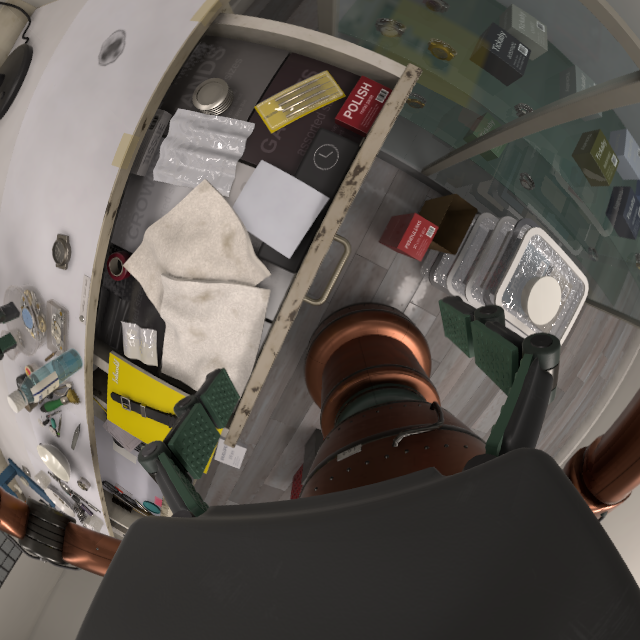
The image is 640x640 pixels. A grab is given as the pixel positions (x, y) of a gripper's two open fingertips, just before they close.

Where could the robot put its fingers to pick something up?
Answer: [[49, 246], [78, 256]]

